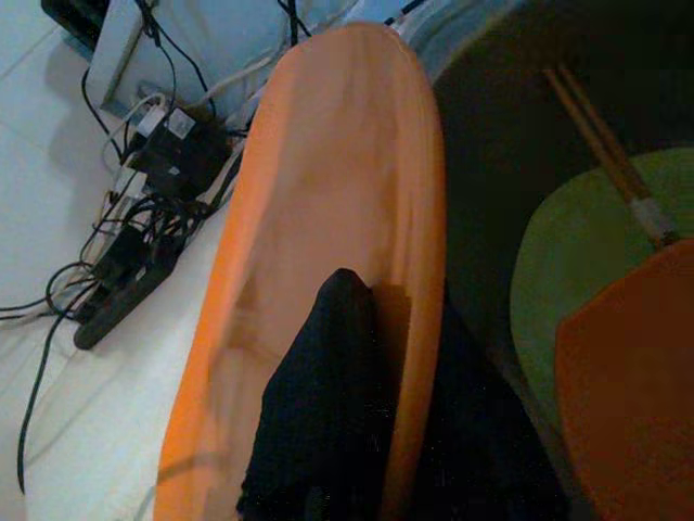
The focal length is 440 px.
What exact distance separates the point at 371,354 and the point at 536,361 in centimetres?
26.3

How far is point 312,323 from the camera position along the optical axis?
7.4 centimetres

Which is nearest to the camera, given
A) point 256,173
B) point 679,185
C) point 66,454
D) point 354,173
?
point 354,173

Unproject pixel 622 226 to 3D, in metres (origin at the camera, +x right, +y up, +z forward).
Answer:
(0.188, 0.020, 0.293)

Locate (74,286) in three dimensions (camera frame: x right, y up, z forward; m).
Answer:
(-0.455, -0.051, 0.717)

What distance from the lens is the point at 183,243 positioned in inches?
22.73

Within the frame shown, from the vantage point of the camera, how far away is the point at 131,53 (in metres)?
0.656

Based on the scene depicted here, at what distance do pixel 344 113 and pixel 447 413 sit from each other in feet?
0.346

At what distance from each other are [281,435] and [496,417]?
0.096 feet

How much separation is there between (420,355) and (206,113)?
0.706m

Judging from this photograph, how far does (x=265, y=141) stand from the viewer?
20.7cm

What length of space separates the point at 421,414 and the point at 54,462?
53.8 centimetres

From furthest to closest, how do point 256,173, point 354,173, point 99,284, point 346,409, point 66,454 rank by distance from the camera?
point 99,284 → point 66,454 → point 256,173 → point 354,173 → point 346,409

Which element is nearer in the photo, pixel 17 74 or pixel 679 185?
pixel 679 185

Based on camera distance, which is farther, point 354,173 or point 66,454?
point 66,454

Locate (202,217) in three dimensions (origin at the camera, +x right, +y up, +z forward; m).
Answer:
(-0.193, 0.050, 0.574)

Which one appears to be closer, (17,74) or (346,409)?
(346,409)

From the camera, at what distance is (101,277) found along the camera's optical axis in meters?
0.559

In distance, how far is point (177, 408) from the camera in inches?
8.43

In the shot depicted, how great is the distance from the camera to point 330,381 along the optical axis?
62 millimetres

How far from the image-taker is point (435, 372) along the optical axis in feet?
0.212

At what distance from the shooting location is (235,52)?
56.1cm

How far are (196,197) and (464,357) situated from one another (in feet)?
2.192
